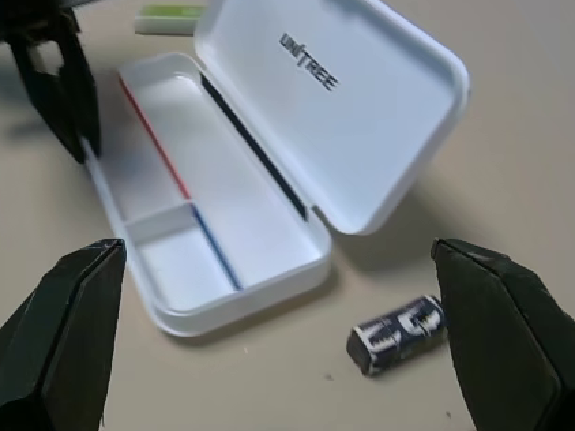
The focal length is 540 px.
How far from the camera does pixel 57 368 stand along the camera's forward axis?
76 millimetres

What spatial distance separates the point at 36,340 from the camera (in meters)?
0.078

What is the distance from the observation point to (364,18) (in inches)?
9.95

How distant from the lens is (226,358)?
8.45 inches

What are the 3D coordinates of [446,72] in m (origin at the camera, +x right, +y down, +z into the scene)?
(0.060, -0.054, 0.213)

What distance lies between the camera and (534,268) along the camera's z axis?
0.252 m

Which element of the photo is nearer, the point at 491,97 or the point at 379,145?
the point at 379,145

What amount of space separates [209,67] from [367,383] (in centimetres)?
22.3

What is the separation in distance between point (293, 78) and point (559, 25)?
245 millimetres

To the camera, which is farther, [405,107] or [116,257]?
[405,107]

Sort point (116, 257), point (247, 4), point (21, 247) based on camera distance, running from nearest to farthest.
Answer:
point (116, 257)
point (21, 247)
point (247, 4)

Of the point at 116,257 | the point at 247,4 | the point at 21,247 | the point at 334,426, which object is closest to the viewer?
the point at 116,257

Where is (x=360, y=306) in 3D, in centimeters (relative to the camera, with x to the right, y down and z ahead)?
(3.1, 3.9, 23.4)

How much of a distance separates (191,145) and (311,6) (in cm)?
9.8

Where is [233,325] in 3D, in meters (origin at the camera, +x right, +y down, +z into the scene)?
(-0.023, 0.047, 0.225)

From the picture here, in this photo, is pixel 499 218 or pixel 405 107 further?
pixel 499 218

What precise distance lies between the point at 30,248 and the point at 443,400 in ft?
0.647

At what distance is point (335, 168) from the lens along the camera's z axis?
0.254m

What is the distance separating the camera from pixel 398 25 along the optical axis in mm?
232

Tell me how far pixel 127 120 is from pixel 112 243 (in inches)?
9.12

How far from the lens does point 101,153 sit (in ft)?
0.967

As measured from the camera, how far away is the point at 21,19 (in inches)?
10.56

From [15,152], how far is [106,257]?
23.8cm
